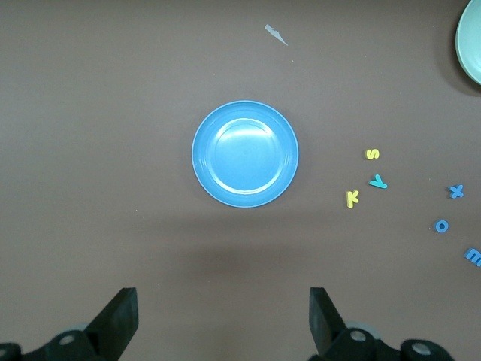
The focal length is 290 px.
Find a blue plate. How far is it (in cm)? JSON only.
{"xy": [244, 147], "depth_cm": 55.6}
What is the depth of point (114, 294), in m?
0.590
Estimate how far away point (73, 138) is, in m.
0.559
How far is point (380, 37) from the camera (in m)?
0.542
